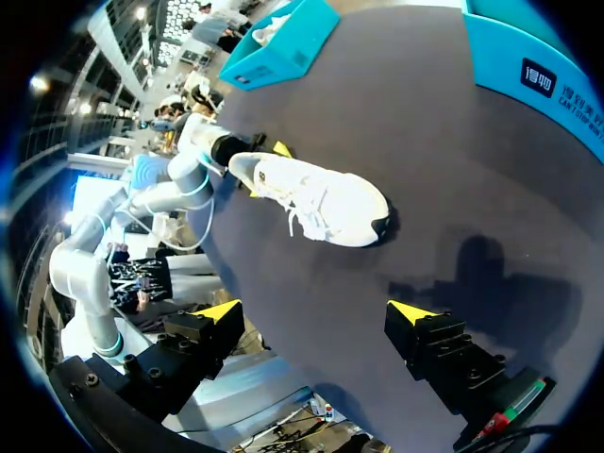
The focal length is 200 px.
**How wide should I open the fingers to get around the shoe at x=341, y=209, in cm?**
8.4 centimeters.

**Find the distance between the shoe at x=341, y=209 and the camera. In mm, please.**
239 millimeters.

